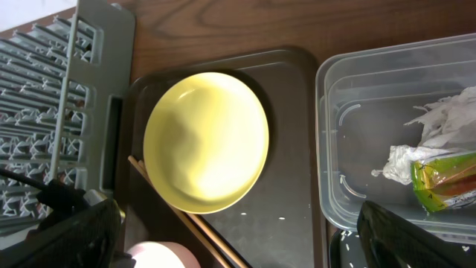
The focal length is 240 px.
Q: sideways move needed to align with the yellow plate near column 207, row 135? Tell me briefly.
A: 41 mm to the left.
Q: What forward advance puts the fingertips level with the yellow plate? Tell me briefly.
A: About 231 mm.
